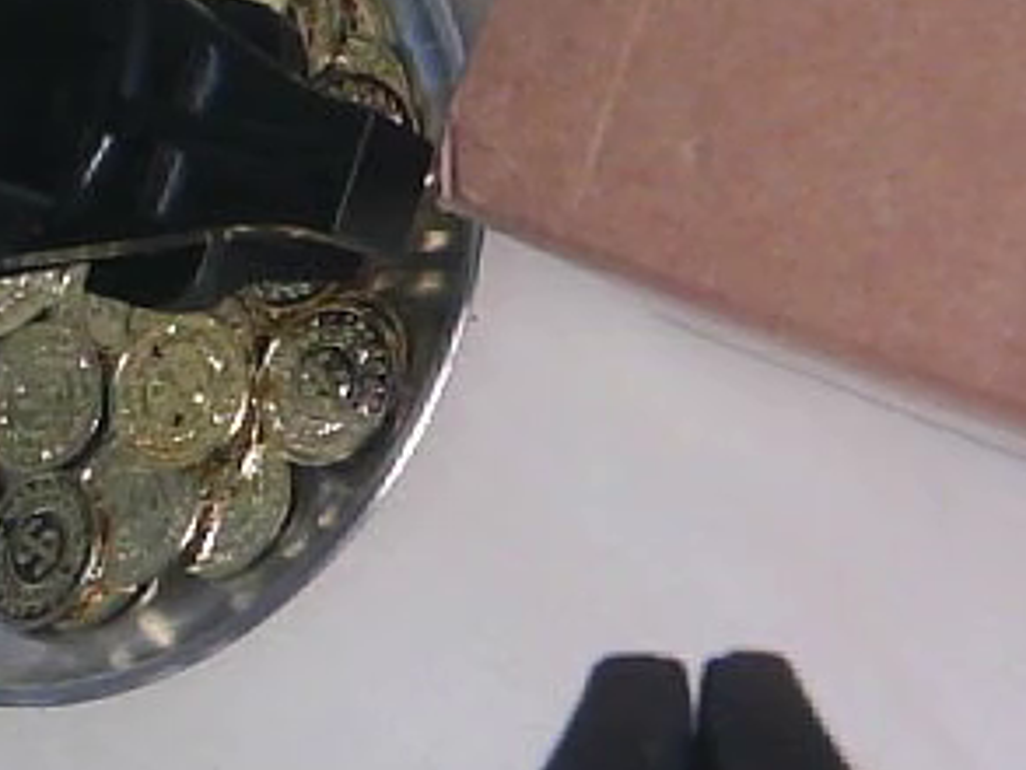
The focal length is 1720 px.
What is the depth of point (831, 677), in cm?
33.0
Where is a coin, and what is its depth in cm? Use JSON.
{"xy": [47, 372], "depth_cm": 39.3}
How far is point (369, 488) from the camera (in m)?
0.360
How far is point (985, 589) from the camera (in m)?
0.325
